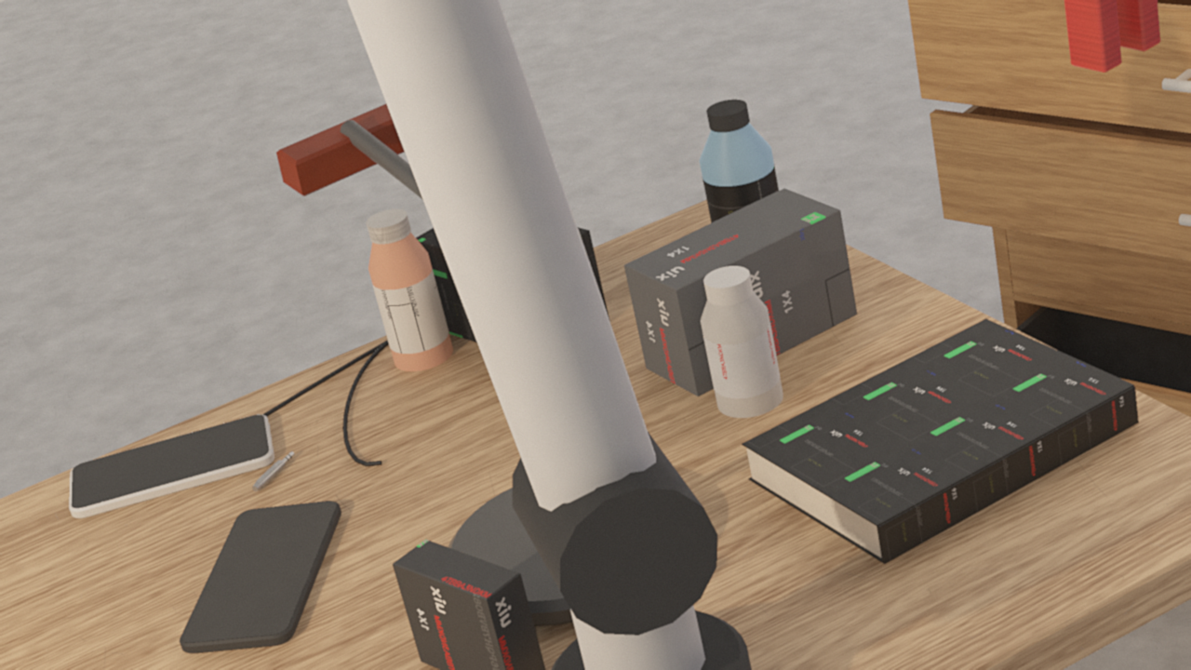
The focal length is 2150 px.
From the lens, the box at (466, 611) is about 3.9 ft away.
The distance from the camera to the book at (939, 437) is 4.2 ft.
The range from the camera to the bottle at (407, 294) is 5.0 ft.
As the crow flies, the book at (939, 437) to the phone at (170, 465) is 1.8 ft.
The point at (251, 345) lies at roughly 11.5 ft from the camera.
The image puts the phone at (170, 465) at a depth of 4.9 ft.
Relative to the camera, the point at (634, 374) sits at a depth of 4.9 ft.
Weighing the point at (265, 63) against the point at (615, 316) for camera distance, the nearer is the point at (615, 316).
